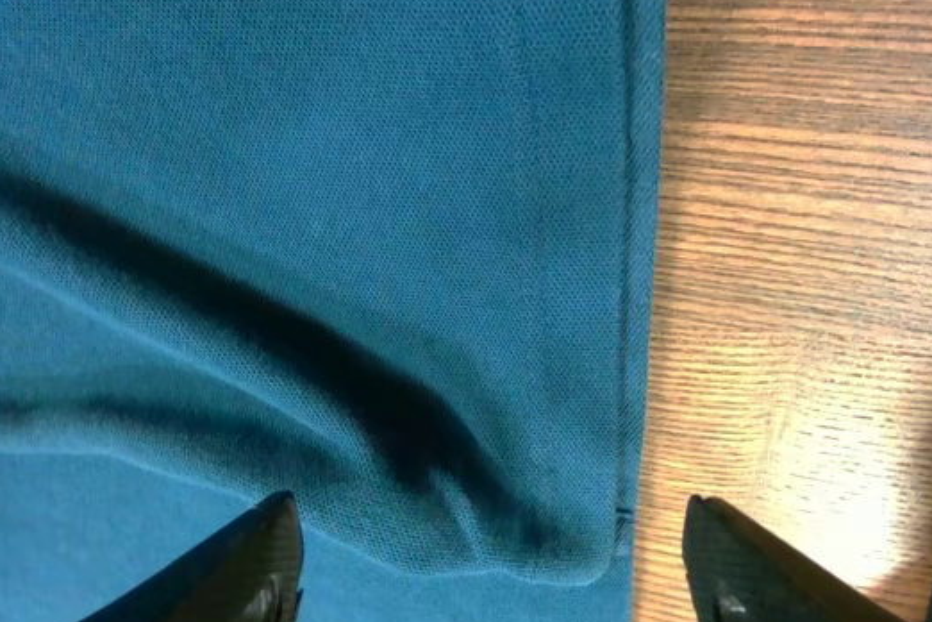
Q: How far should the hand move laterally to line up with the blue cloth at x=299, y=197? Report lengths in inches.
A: left by 2.0 in
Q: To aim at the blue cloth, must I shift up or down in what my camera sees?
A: up
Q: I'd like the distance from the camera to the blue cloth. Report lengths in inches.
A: ~5.5 in
